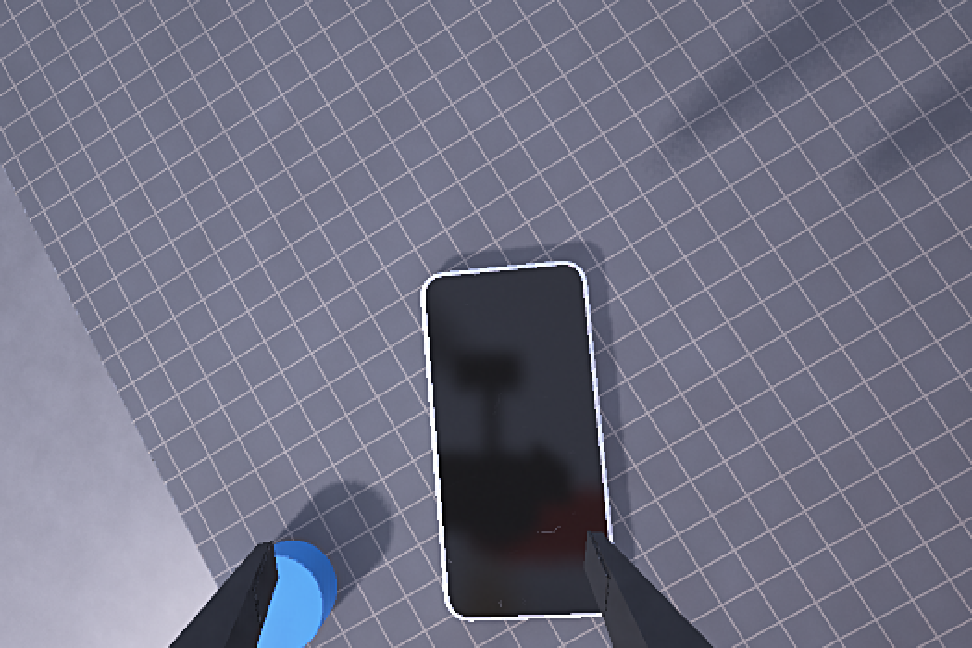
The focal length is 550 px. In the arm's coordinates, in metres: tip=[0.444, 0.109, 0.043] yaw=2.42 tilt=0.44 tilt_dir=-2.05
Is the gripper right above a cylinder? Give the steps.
Cylinder: pixel (299, 598)
Where the gripper would land: (452, 484)
Offset right in the image: about -0.064 m
Offset up in the image: about -0.043 m
Image right, in the arm's axes = (cos(yaw), sin(yaw)) = (cos(2.42), sin(2.42)) = (-0.751, 0.661)
Image up, in the arm's axes = (-sin(yaw), cos(yaw)) = (-0.661, -0.751)
Move = offset right * image right + offset up * image up = -0.064 * (-0.751, 0.661) + (-0.043) * (-0.661, -0.751) = (0.076, -0.010) m
Target = tip + move = (0.444, 0.109) + (0.076, -0.010) = (0.520, 0.099) m
Length of the move = sqrt(0.076^2 + (-0.010)^2) = 0.077 m
Lined up (within 0.02 m)? 0.077 >= 0.02, so no
